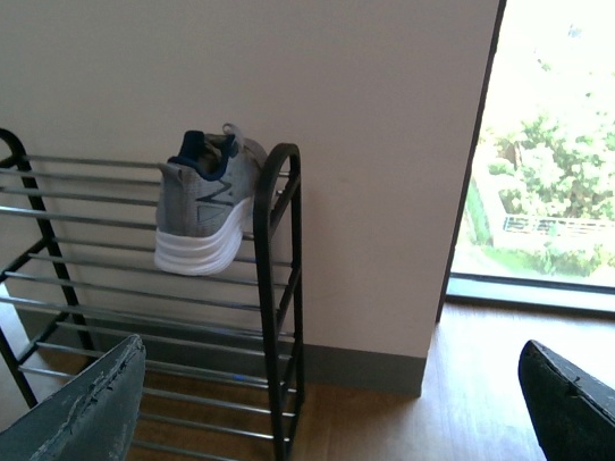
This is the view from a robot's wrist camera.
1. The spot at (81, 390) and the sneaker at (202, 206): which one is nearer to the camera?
The spot at (81, 390).
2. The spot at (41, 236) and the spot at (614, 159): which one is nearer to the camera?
The spot at (41, 236).
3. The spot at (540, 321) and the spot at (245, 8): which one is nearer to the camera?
The spot at (245, 8).
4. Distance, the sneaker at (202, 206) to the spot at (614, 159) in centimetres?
Close to 101.8cm.
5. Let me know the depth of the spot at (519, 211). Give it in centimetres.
Approximately 117.8cm.
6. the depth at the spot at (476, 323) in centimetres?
Close to 113.9cm.
